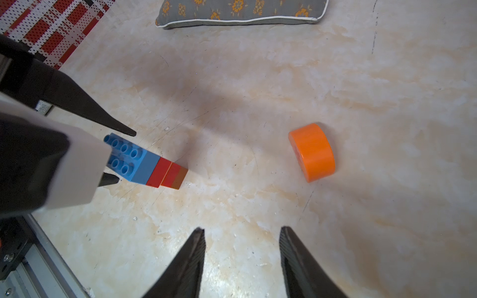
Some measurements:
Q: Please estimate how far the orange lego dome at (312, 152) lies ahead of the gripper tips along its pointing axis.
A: 4.0 inches
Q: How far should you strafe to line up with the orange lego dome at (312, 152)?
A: 3.1 inches right
